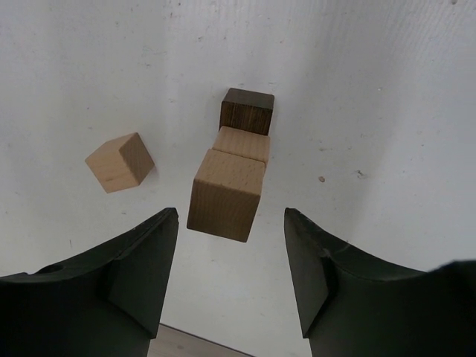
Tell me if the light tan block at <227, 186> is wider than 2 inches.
No
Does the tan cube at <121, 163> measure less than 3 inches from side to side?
Yes
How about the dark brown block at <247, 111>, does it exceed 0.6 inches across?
Yes
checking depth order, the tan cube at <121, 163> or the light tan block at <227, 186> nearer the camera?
The light tan block
